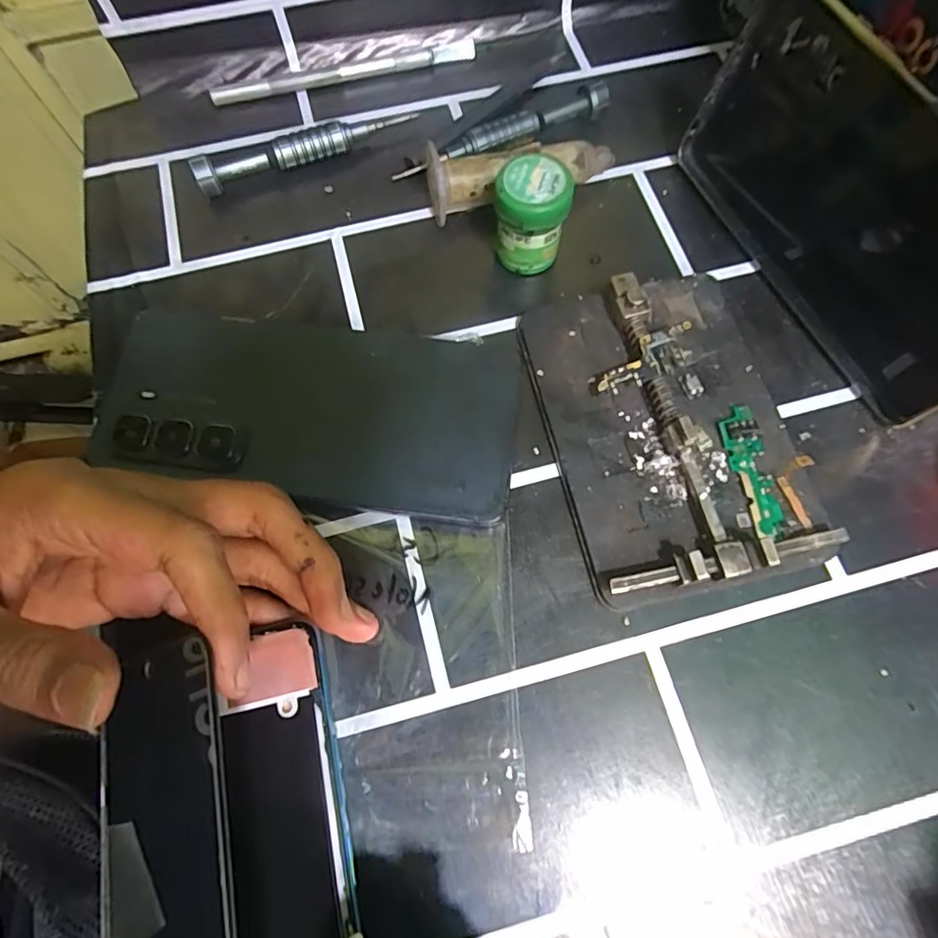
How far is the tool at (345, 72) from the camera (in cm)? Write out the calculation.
Opposite edges: (211, 100), (476, 48)
Real size across the line of sight ≈ 14.4 cm
Apparent size = √((476 − 211)² + (100 − 48)²) = 270 px
Focal length ≈ 530 px
Depth = focal length × real size ÷ apparent size = 530 × 14.4 ÷ 270 = 28.3 cm
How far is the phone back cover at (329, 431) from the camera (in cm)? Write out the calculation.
Opposite edges: (100, 396), (514, 434)
Real size across the line of sight ≈ 16.7 cm
Apparent size = √((514 − 100)² + (434 − 396)²) = 416 px
Depth = focal length × real size ÷ apparent size = 530 × 16.7 ÷ 416 = 21.3 cm
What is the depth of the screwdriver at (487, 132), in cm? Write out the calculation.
Opposite edges: (393, 175), (610, 93)
Real size across the line of sight ≈ 11.4 cm
Apparent size = √((610 − 393)² + (175 − 93)²) = 232 px
Depth = focal length × real size ÷ apparent size = 530 × 11.4 ÷ 232 = 26.0 cm
